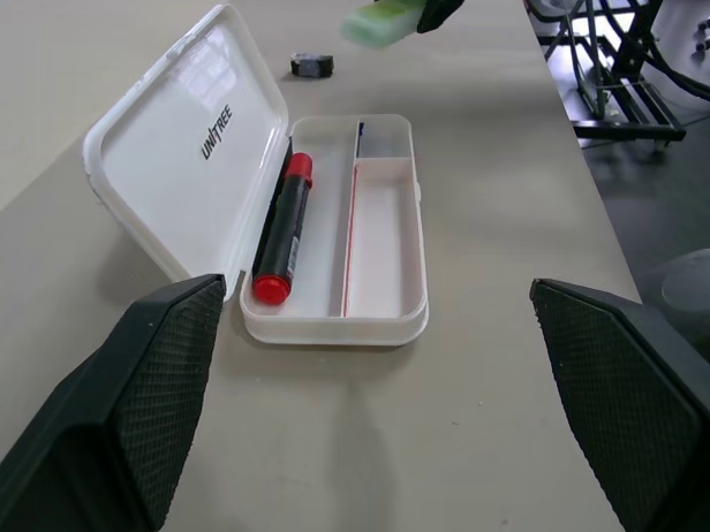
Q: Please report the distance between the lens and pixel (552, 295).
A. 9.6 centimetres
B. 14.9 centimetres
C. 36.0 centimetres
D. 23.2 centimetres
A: A
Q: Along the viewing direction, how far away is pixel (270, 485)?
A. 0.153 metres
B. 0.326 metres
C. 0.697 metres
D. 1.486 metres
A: A
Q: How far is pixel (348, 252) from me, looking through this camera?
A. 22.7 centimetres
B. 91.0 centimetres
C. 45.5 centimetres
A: A
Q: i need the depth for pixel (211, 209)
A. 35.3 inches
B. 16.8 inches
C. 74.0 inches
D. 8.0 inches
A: D
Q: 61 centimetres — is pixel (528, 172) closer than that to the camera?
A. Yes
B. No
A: A
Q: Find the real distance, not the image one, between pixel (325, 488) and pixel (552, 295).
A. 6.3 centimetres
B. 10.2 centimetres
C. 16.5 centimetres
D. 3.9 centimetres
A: B
